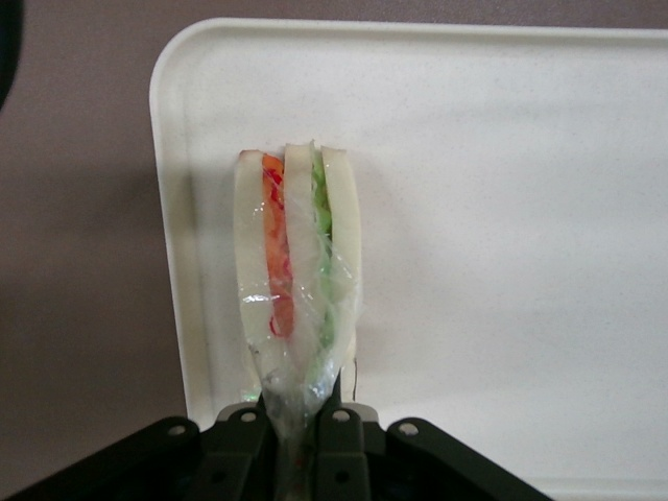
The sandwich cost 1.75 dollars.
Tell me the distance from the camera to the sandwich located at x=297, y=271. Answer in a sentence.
From the lens, the sandwich located at x=297, y=271 is about 14.9 centimeters away.
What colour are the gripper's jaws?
Black
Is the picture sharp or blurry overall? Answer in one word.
Sharp
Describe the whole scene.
A black gripper holds the gathered end of a clear plastic wrapper around a sandwich with red and green fillings. Below it is a pale, round-cornered tray resting on a brownish surface. The rest of the tray in view is empty.
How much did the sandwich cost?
The sandwich cost 1.75 dollars.
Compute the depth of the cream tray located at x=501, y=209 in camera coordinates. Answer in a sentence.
The cream tray located at x=501, y=209 has a depth from the camera of 19.6 centimeters.
